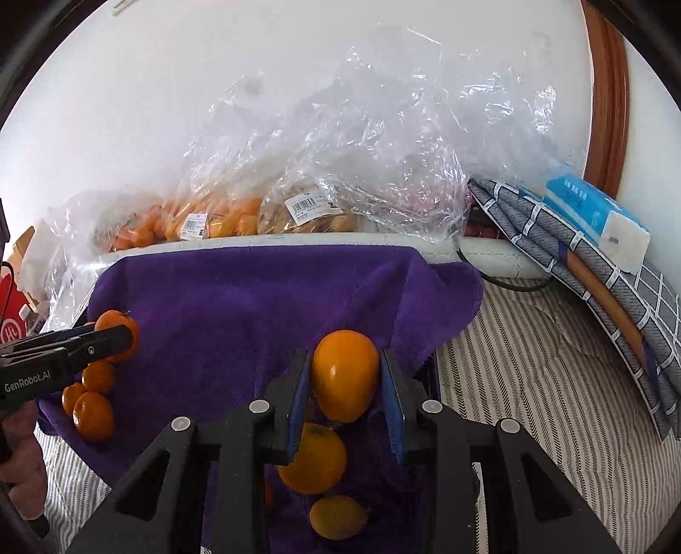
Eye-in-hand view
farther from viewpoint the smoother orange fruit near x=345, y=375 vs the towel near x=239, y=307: the towel
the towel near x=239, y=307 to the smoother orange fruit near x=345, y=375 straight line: 12.8 centimetres
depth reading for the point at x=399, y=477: 9.9 centimetres
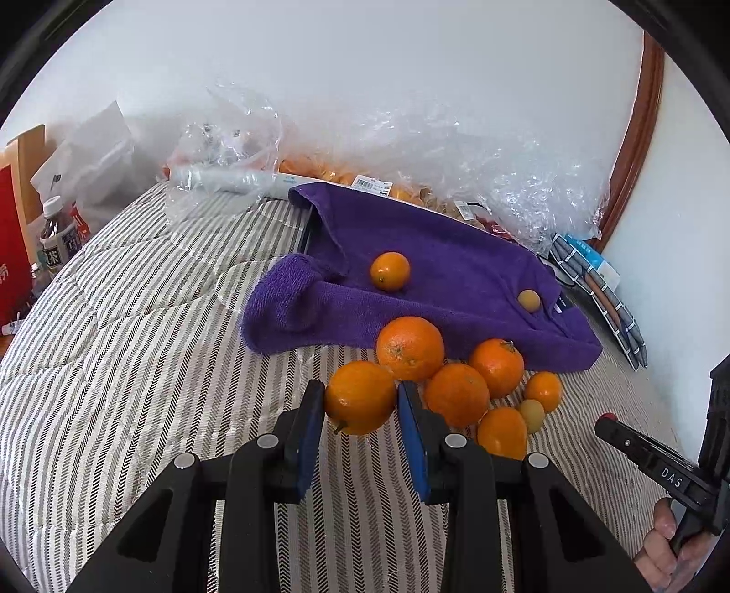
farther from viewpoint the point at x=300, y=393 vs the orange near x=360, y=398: the point at x=300, y=393
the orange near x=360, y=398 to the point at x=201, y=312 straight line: 13.2 centimetres
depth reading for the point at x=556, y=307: 30.4 centimetres
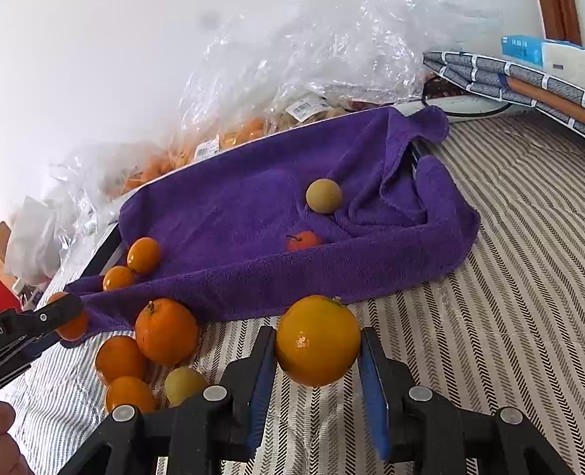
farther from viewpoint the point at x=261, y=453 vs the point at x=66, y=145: the point at x=66, y=145
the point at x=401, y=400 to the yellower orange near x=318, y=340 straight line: 3.8 centimetres
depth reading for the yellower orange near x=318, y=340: 10.3 centimetres
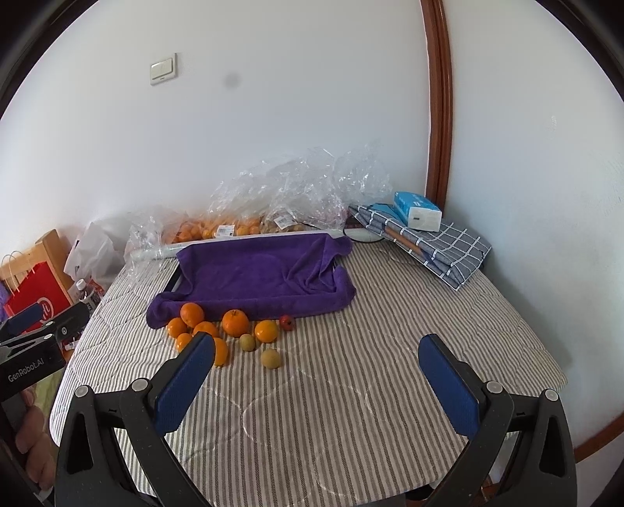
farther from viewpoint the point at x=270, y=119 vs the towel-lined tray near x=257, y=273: the point at x=270, y=119
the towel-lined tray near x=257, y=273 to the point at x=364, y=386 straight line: 29.8 centimetres
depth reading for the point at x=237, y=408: 24.7 centimetres
